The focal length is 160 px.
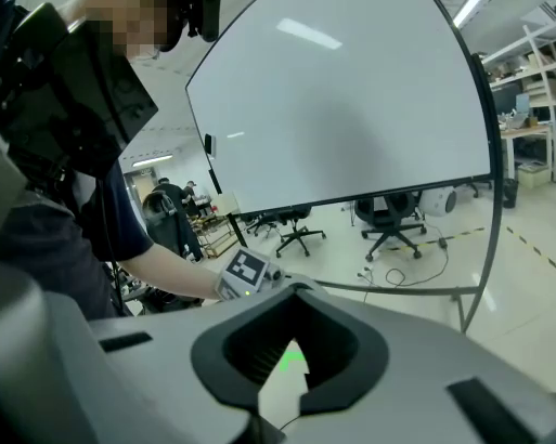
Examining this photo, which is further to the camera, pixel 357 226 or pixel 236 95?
pixel 357 226

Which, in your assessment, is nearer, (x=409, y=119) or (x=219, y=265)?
(x=409, y=119)

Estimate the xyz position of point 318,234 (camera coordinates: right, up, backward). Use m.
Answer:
(0.541, -0.175, -2.180)

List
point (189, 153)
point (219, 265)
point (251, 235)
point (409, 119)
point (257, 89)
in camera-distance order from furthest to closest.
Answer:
point (189, 153), point (251, 235), point (219, 265), point (257, 89), point (409, 119)

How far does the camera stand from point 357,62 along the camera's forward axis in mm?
290

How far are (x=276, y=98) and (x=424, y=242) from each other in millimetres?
1625

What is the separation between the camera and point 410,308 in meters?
0.79

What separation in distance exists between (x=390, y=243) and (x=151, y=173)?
584.6 cm

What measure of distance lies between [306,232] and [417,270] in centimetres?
133.4

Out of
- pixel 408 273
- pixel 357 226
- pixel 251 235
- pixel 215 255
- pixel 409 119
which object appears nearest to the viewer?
pixel 409 119

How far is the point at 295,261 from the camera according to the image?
5.953 ft

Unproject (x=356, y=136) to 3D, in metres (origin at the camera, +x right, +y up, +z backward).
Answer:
(0.225, 0.246, -0.403)

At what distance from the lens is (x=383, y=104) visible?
314 millimetres

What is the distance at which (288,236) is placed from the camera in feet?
7.45

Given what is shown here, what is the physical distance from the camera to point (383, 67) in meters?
0.26

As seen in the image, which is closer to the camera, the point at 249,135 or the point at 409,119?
the point at 409,119

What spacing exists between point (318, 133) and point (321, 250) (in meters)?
1.51

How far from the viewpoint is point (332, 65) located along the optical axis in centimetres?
33.1

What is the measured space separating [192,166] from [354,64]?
495.0 centimetres

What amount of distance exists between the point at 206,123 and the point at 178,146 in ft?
15.34

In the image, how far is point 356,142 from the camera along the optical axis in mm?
411

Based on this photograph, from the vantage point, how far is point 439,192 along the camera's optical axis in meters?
0.83

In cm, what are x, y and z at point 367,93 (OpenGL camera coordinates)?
(23.8, 34.5, -32.2)
